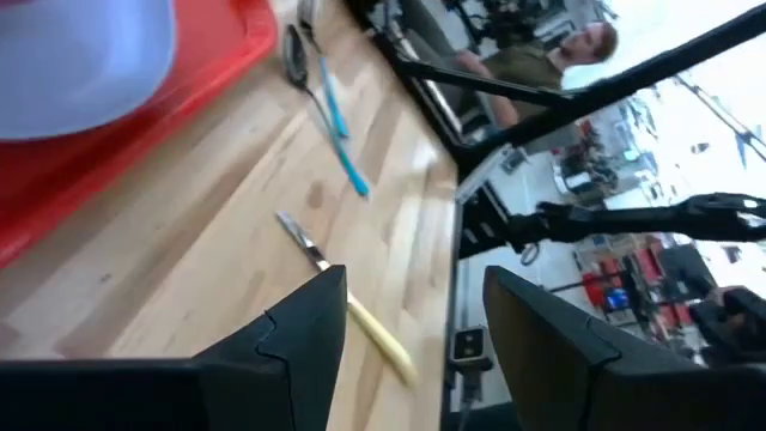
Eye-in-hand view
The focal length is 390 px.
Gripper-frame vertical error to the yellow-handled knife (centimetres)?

20.0 centimeters down

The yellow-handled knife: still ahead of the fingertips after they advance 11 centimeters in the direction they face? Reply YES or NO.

YES

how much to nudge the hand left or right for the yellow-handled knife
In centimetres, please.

0.1 centimeters left

